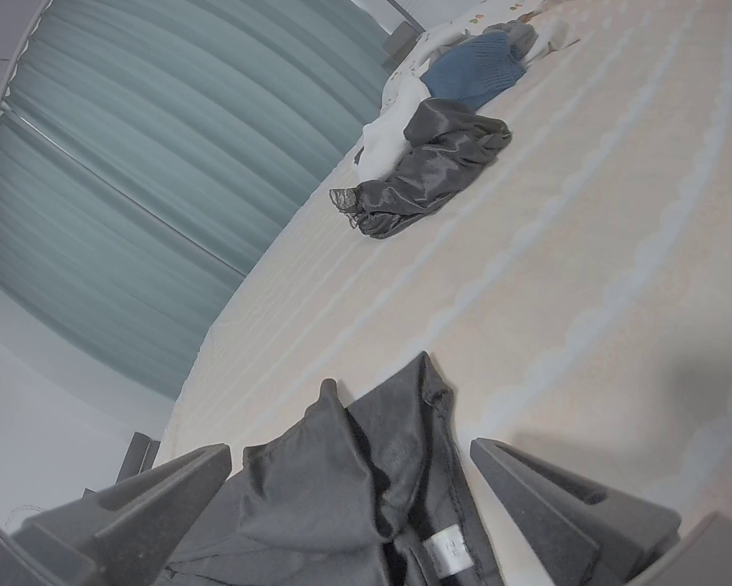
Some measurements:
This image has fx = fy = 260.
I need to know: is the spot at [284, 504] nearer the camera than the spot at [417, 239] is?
yes
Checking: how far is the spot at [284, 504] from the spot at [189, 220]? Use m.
1.786 m
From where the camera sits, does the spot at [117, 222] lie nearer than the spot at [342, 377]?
no
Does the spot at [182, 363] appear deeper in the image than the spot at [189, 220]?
yes
